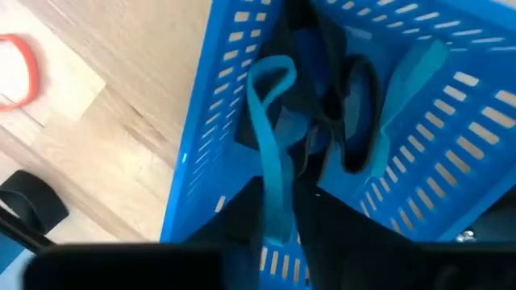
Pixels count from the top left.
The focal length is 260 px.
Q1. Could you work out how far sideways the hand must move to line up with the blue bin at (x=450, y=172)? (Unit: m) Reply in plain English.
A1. Centering the tool tip on the blue bin at (x=450, y=172) calls for a sideways translation of 0.070m right.

